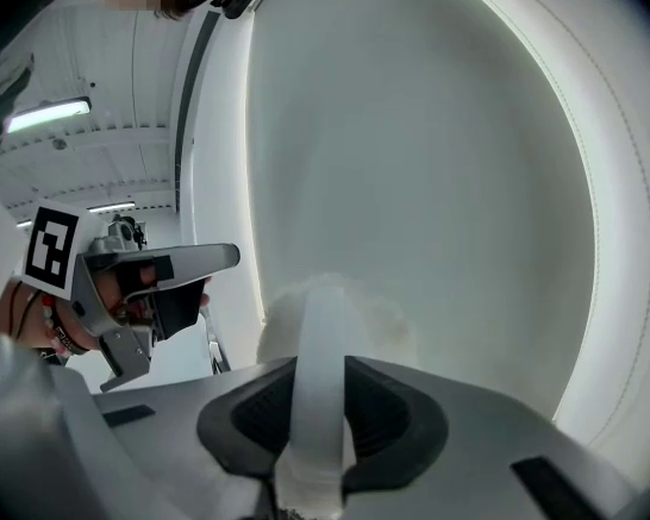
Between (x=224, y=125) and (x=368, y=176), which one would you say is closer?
(x=368, y=176)

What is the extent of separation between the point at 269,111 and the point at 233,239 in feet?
1.428

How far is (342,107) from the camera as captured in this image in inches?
10.19

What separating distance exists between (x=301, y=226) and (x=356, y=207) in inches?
6.24

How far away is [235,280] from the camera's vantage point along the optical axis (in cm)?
59.3

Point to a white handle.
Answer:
(323, 348)

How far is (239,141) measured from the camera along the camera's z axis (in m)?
0.576

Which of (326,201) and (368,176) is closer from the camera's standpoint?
(368,176)

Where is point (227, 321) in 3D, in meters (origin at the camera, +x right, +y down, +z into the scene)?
(-0.347, 0.220, 0.580)

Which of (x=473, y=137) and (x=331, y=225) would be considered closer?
(x=473, y=137)

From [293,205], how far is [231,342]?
527mm

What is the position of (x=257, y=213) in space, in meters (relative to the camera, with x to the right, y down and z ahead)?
(-0.219, -0.151, 0.558)

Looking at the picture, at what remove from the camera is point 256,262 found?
2.054ft

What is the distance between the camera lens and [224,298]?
0.578 m

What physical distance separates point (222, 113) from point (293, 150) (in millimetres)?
481

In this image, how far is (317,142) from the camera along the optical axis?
0.319 metres

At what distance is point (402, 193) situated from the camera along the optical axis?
21.9cm

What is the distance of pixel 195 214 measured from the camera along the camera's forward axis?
56.1cm
